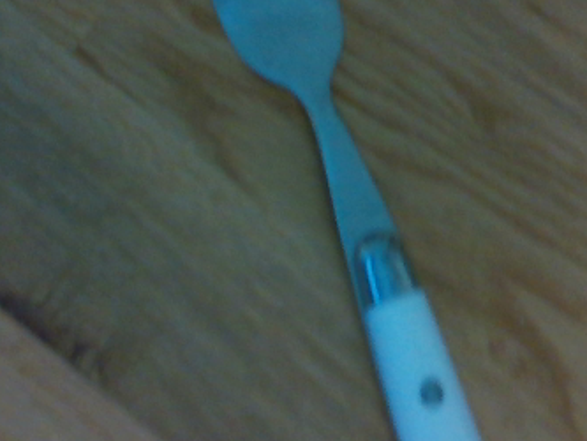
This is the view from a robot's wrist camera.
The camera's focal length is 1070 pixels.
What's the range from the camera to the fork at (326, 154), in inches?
9.1 in
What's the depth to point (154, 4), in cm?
23.8 cm
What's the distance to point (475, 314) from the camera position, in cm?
23.1 cm
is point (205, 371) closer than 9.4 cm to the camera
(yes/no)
no
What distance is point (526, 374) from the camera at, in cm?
22.9 cm
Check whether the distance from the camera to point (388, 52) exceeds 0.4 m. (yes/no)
no
